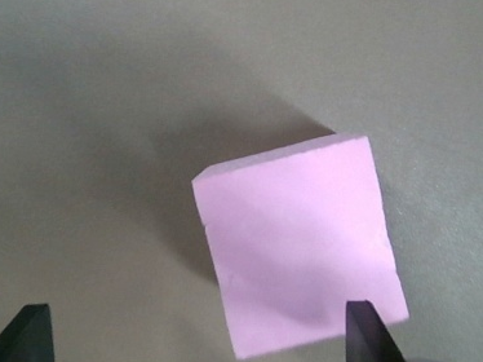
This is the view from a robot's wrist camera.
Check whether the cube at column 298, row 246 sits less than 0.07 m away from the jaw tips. yes
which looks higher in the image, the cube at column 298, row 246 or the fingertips the cube at column 298, row 246
